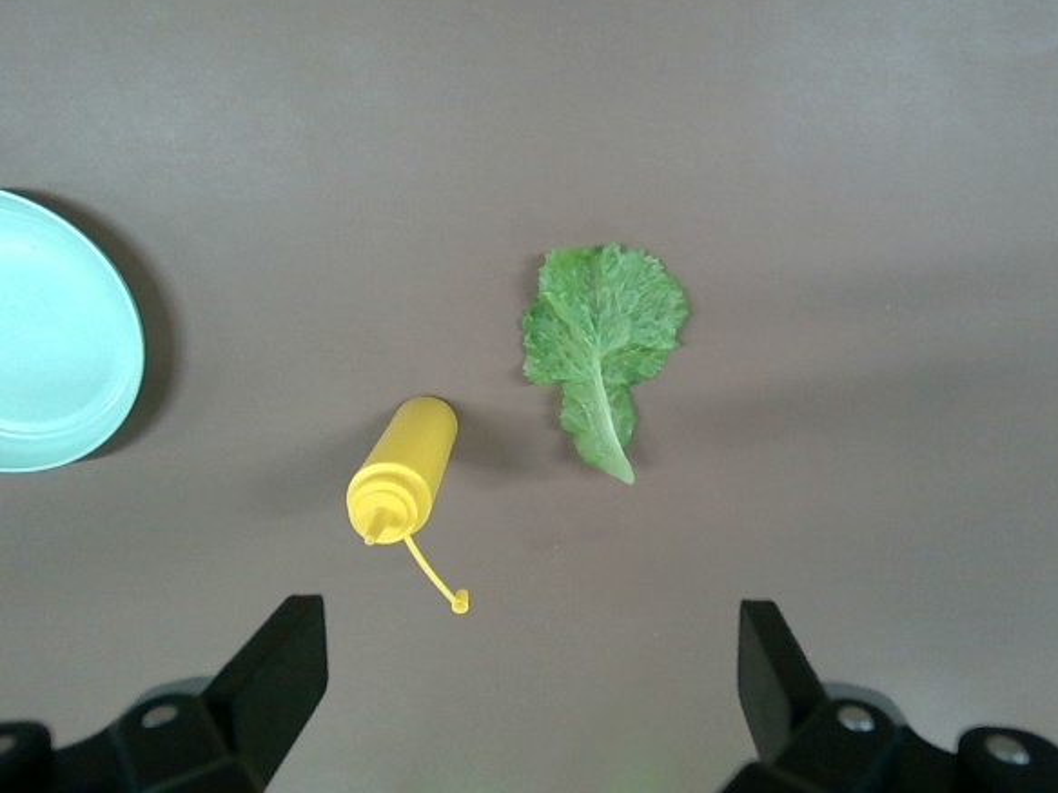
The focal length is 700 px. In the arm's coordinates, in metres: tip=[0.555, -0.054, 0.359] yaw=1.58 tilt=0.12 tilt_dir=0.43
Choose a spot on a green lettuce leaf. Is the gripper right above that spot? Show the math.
Green lettuce leaf: pixel (603, 322)
Spot straight below the gripper: (541, 332)
Error right in the picture ≈ 0.044 m
Error up in the picture ≈ 0.010 m
Picture right, in the arm's axes = (cos(yaw), sin(yaw)) = (cos(1.58), sin(1.58)) = (-0.009, 1.000)
Picture up, in the arm's axes = (-sin(yaw), cos(yaw)) = (-1.000, -0.009)
Move = error right × picture right + error up × picture up = 0.044 × (-0.009, 1.000) + 0.010 × (-1.000, -0.009) = (-0.010, 0.044) m
Target = tip + move = (0.555, -0.054) + (-0.010, 0.044) = (0.545, -0.010) m
Distance to move = √((-0.010)² + 0.044²) = 0.045 m
Lined up (within 0.02 m)? 0.045 ≥ 0.02, so no
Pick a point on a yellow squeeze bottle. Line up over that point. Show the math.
Yellow squeeze bottle: pixel (392, 489)
Spot straight below the gripper: (541, 332)
Error right in the picture ≈ -0.082 m
Error up in the picture ≈ -0.058 m
Picture right, in the arm's axes = (cos(yaw), sin(yaw)) = (cos(1.58), sin(1.58)) = (-0.009, 1.000)
Picture up, in the arm's axes = (-sin(yaw), cos(yaw)) = (-1.000, -0.009)
Move = error right × picture right + error up × picture up = -0.082 × (-0.009, 1.000) + (-0.058) × (-1.000, -0.009) = (0.059, -0.081) m
Target = tip + move = (0.555, -0.054) + (0.059, -0.081) = (0.614, -0.135) m
Distance to move = √(0.059² + (-0.081)²) = 0.100 m
Lined up already (within 0.02 m)? 0.100 ≥ 0.02, so no
